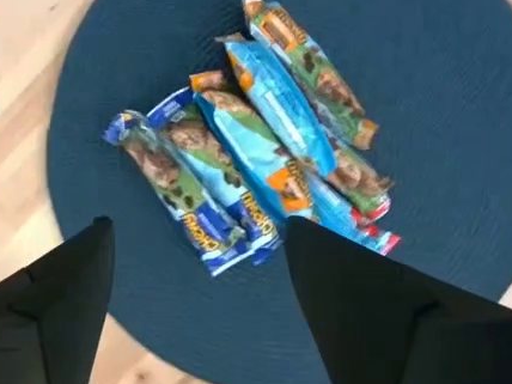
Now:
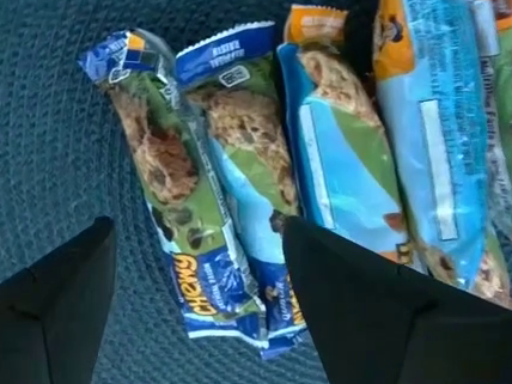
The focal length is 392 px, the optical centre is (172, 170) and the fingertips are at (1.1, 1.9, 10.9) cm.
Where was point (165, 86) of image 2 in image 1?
[147, 131]
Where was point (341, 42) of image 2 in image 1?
[221, 83]
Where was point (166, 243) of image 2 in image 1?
[176, 212]
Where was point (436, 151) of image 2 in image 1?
[279, 112]
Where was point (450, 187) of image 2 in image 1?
[293, 125]
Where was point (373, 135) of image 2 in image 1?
[251, 117]
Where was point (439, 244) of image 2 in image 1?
[301, 153]
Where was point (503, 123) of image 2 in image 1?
[312, 90]
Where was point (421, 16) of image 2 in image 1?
[246, 60]
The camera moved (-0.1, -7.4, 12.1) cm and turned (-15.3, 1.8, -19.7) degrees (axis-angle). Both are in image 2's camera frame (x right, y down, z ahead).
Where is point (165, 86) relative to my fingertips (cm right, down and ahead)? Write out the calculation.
In image 1: (147, 131)
Lens distortion: small
Without the rotation = (147, 131) rotated by (15.3, -1.8, 19.7) degrees = (167, 13)
Parallax in y = 13 - 86 = -73 px
Pixels from centre = 13 - 170 = -157 px
Depth = (focal length * move down - pixels from centre * move ahead) / parallax = (392 * (-7.4) - (-157) * 12.1) / (-73) = (-2900.8 - (-1899.7)) / (-73) = -1001.1 / (-73) = 13.7 cm
Right of the camera = (x - centre x) * depth / focal length = (165 - 172) * 13.7 / 392 = -0.2 cm
Down from the camera = (y - centre y) * depth / focal length = (86 - 170) * 13.7 / 392 = -2.9 cm
From the fingertips = (right, down, depth) - fingertips = (-0.2, -2.9, 13.7) - (1.1, 1.9, 10.9) = (-1.3, -4.8, 2.8) cm
Would closing now pinch that exact spot? no
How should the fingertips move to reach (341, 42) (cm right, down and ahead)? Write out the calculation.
In image 1: (221, 83)
Lens distortion: small
Without the rotation = (221, 83) rotated by (15.3, -1.8, 19.7) degrees = (261, -11)
Parallax in x = 261 - 341 = -80 px
Pixels from centre = 261 - 172 = 89 px
Depth = (focal length * move right - pixels from centre * move ahead) / parallax = (392 * (-0.1) - 89 * 12.1) / (-80) = (-39.2 - 1076.9) / (-80) = -1116.1 / (-80) = 14.0 cm
Right of the camera = (x - centre x) * depth / focal length = (341 - 172) * 14.0 / 392 = 6.0 cm
Down from the camera = (y - centre y) * depth / focal length = (42 - 170) * 14.0 / 392 = -4.6 cm
From the fingertips = (right, down, depth) - fingertips = (6.0, -4.6, 14.0) - (1.1, 1.9, 10.9) = (4.9, -6.5, 3.1) cm
Would closing now pinch that exact spot? no
